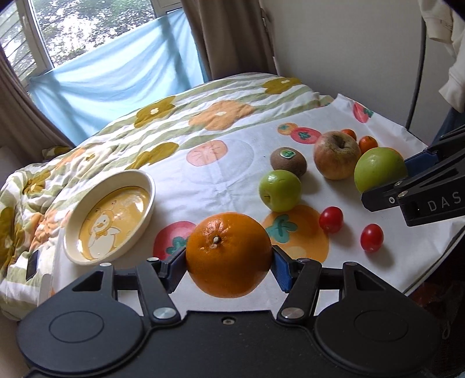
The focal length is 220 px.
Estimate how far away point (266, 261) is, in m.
0.128
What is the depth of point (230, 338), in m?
0.052
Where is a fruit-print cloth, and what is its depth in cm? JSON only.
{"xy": [202, 147], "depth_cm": 43.3}
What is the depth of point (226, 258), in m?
0.121
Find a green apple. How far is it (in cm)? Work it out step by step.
Position in the image: (280, 188)
Edge pixels: (280, 169), (280, 212)
Apparent size = 212 − 169 = 43 px
Actual size ≈ 5.4 cm
Depth = focal length × actual size / apparent size = 220 × 5.4 / 43 = 27.6 cm
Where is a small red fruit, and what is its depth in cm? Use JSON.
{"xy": [331, 218], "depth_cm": 23.5}
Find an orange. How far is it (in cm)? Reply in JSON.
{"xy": [228, 248], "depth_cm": 12.3}
